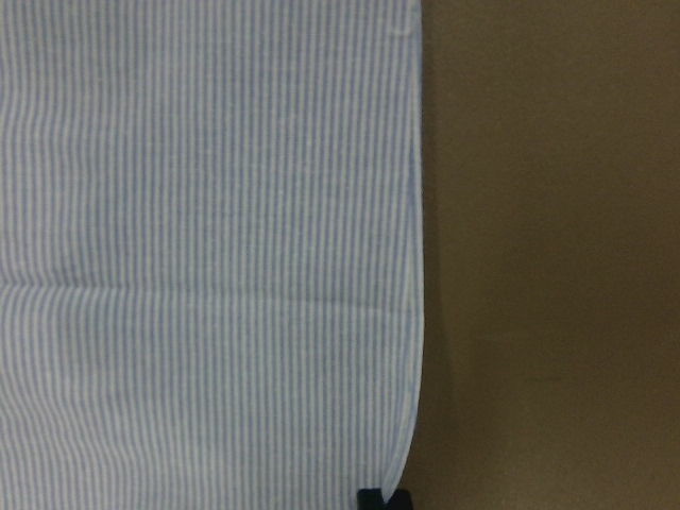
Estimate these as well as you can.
In this image, the depth of the surface at column 514, row 336 is roughly 15.0 cm.
The actual distance between the surface at column 479, row 193 and the surface at column 514, row 336 is close to 4.5 cm.
Straight-line distance, the surface at column 239, row 81 to the surface at column 156, row 442: 11.2 cm.
